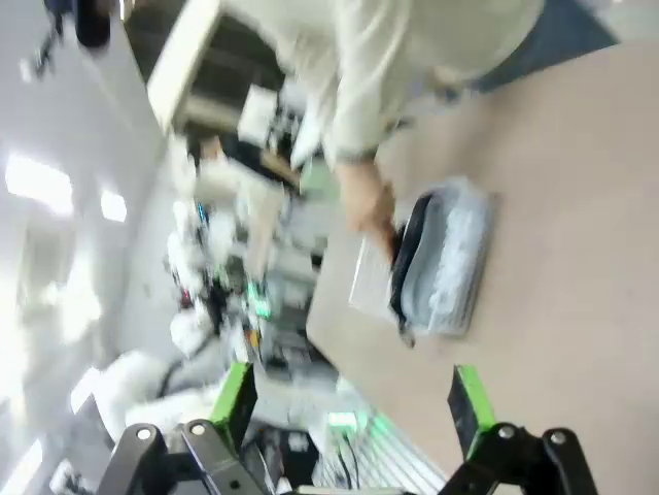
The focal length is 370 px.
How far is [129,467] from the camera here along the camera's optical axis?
74 millimetres

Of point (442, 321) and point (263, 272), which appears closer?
point (442, 321)

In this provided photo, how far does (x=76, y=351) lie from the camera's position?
3.29 metres

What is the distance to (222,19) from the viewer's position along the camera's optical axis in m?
4.47

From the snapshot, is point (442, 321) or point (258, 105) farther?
point (258, 105)

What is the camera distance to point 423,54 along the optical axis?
56.7cm

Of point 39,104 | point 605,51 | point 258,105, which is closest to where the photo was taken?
point 605,51

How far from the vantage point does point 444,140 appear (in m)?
0.69

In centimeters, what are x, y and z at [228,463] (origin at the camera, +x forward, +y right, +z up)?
(8.0, -2.5, -5.2)

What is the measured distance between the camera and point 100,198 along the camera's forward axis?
128.82 inches

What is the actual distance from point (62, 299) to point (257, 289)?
79.81 inches

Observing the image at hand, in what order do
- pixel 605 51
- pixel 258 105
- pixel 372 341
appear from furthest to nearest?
pixel 258 105 → pixel 372 341 → pixel 605 51

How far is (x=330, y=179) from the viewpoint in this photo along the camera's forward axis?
1.01 m

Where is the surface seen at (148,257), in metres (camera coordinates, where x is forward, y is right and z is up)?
(4.811, -2.552, -0.025)

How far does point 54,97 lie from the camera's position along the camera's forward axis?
183.9 centimetres

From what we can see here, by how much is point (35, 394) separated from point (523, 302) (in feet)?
11.64

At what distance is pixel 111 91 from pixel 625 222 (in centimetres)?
359.7

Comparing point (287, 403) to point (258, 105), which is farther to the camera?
point (258, 105)

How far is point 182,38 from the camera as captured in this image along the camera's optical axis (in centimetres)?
426.2

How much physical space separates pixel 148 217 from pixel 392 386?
500.6 centimetres

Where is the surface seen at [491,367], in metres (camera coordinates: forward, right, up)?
(0.432, 0.207, -0.144)

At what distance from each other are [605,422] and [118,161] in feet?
14.11

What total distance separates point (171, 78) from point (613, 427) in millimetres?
5469
